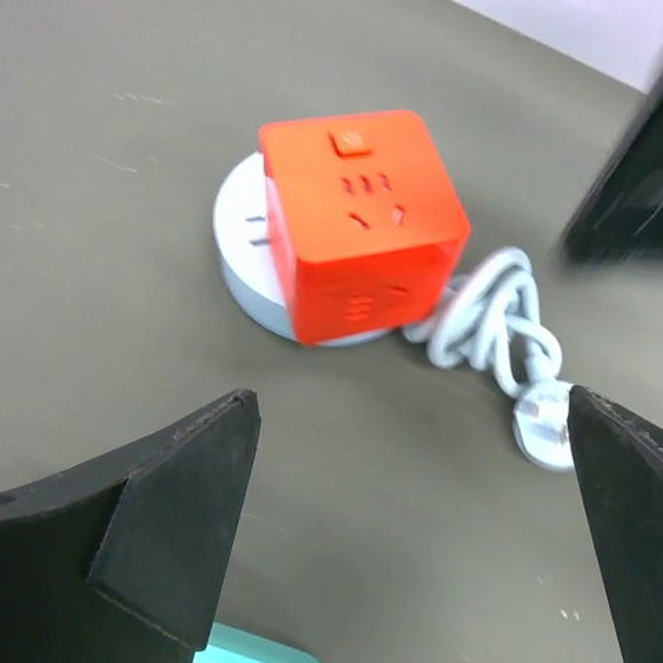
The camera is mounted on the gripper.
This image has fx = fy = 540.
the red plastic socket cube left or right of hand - left
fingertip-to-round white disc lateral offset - 0.070 m left
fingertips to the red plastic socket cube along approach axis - 0.056 m
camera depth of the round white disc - 0.223 m
